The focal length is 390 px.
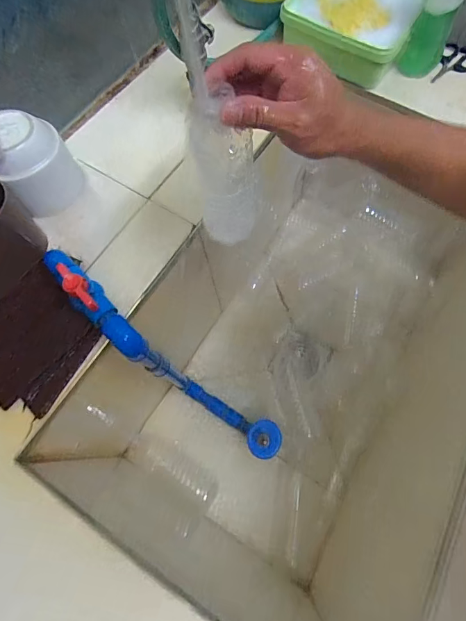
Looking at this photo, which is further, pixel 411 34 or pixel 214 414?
pixel 214 414

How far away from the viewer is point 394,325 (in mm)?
766

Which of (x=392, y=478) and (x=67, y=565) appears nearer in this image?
(x=67, y=565)

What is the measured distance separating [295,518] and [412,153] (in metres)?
0.642

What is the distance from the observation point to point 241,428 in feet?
2.572

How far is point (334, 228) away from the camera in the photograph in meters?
0.861

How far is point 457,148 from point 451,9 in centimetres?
37.8

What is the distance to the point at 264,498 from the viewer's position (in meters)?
0.752

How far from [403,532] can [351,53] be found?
0.705m

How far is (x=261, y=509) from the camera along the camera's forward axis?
2.456 feet

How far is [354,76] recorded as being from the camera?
553 millimetres

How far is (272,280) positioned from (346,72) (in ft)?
1.508

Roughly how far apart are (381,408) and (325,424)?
4.01 inches

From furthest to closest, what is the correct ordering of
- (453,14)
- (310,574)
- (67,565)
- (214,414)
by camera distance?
(214,414) → (310,574) → (453,14) → (67,565)

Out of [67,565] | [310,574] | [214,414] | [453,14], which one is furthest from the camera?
[214,414]

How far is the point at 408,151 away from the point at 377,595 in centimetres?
56.6

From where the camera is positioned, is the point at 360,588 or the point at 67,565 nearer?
the point at 67,565

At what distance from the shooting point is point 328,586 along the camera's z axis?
600 mm

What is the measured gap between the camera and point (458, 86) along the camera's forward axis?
0.572 meters

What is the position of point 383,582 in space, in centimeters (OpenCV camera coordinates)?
(20.6, 34.9, 58.3)

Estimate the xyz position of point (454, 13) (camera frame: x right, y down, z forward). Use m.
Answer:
(0.343, -0.456, 0.505)

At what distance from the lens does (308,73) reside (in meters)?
0.265

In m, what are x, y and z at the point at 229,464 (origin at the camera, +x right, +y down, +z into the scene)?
(0.002, 0.262, 0.771)
